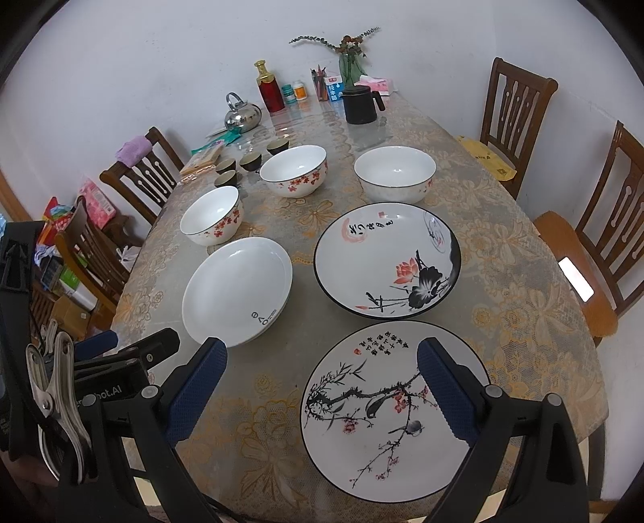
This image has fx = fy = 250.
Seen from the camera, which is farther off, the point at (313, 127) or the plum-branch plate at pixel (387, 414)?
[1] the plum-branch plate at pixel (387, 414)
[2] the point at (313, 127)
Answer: [2]
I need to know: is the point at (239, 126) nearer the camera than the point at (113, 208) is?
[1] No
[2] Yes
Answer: [2]
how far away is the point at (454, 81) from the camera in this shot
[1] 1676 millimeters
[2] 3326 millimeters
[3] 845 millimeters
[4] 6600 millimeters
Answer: [3]
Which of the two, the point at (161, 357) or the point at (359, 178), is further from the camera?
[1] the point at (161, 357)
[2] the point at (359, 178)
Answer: [2]
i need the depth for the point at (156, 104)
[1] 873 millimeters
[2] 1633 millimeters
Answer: [1]
